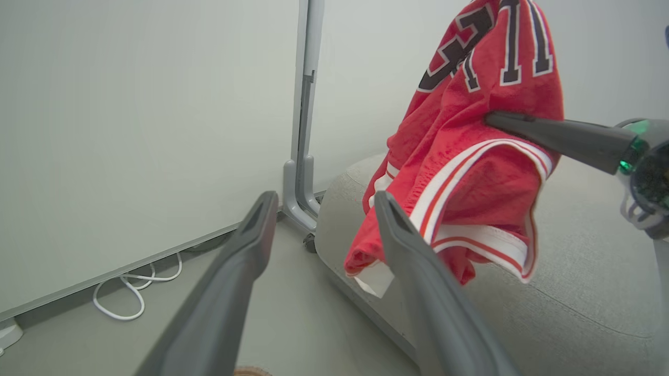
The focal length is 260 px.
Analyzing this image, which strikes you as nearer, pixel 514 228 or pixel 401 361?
pixel 514 228

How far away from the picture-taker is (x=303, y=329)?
590mm

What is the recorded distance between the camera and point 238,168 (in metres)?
0.678

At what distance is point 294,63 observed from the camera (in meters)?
0.654

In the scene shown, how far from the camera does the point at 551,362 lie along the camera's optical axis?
29.7 centimetres

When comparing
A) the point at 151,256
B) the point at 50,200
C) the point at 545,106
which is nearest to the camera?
the point at 545,106

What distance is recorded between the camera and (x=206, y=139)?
1.912 ft

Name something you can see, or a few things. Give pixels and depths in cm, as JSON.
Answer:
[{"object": "hanging jersey", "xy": [471, 157], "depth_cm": 15.7}]

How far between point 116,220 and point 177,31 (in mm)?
399

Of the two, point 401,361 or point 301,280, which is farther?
point 301,280

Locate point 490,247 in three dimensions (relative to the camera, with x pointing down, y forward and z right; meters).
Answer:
(0.039, 0.170, 0.103)

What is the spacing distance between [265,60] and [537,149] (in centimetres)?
59.6

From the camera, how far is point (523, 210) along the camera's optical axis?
16.0 cm

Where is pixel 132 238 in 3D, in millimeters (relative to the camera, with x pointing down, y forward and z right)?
(113, 562, -447)

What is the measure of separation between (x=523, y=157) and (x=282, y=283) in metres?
0.655

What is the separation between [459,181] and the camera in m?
0.154

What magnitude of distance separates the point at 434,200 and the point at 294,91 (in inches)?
24.67

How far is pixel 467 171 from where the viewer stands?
157mm
